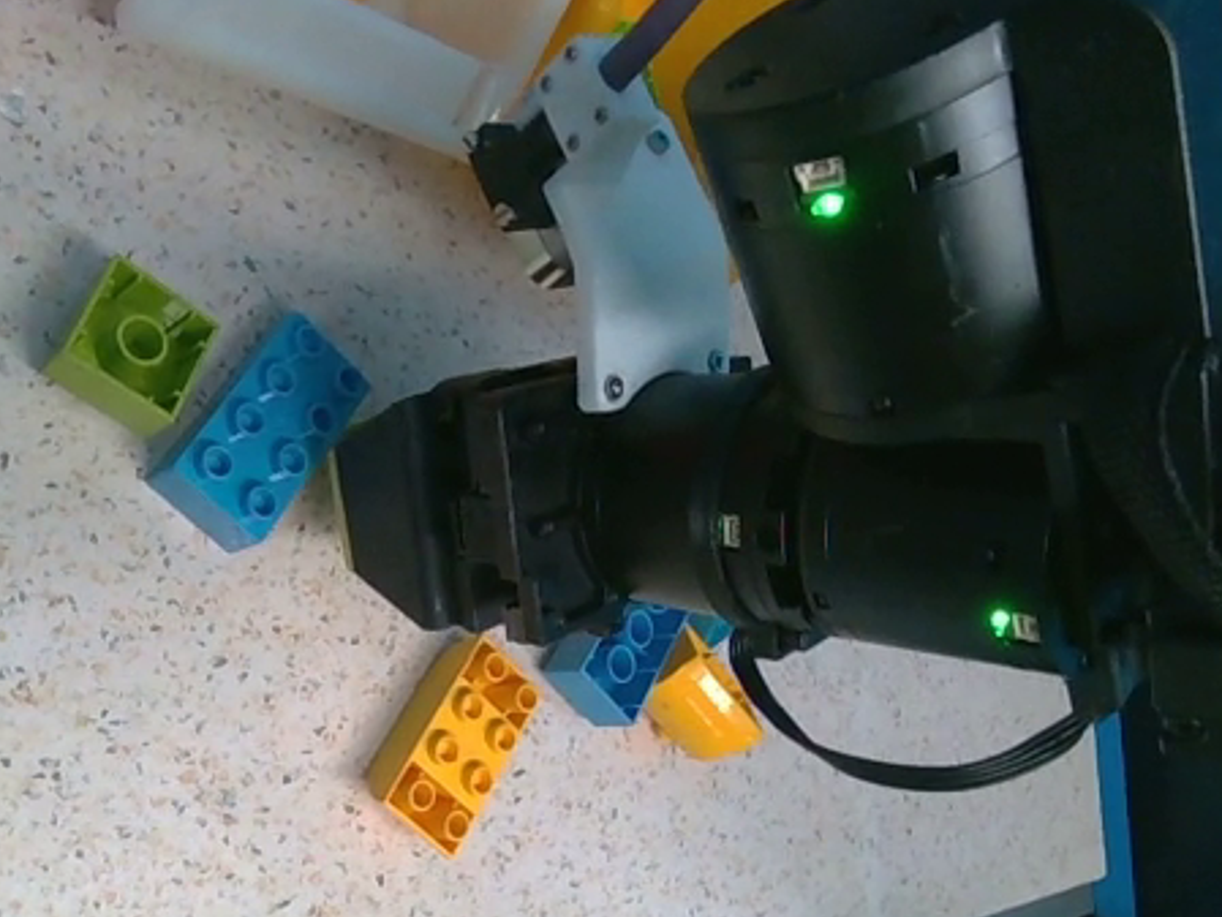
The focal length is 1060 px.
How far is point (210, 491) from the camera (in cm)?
28.1
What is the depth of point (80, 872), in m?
0.27
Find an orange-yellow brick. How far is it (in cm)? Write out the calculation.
Pixel: (458, 744)
Edges: (404, 709), (505, 768)
Size in the image = √((505 - 404)² + (768 - 709)²) = 117 px
Physical size ≈ 3.7 cm
Distance = focal length · physical size / size in the image = 1060 · 3.7 / 117 = 33.5 cm
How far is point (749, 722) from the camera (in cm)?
38.6
